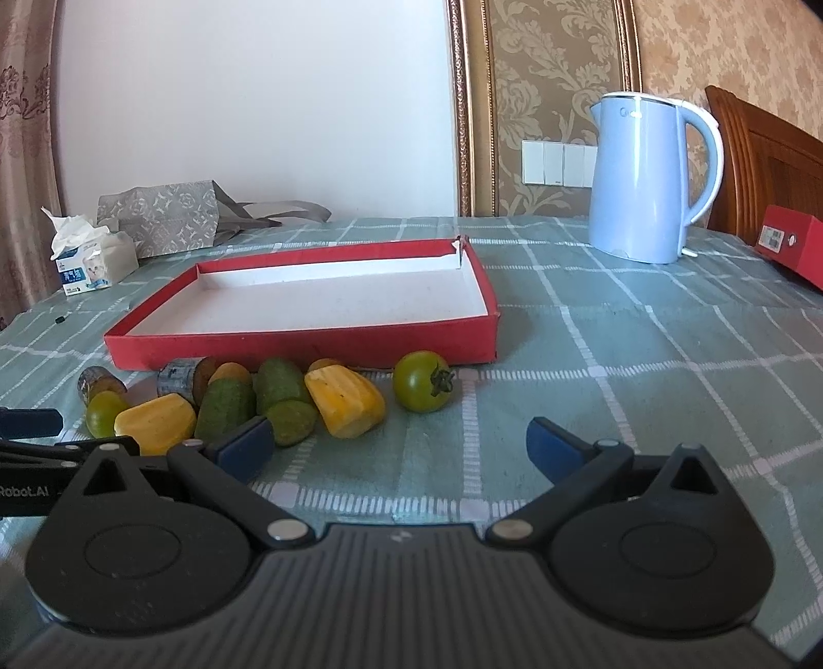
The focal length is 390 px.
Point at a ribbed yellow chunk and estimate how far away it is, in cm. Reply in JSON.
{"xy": [346, 403], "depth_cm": 18.1}
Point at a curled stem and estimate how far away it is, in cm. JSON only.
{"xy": [442, 381], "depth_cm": 20.8}
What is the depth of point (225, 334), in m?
0.242
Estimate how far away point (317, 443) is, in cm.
20.0
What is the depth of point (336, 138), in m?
0.784
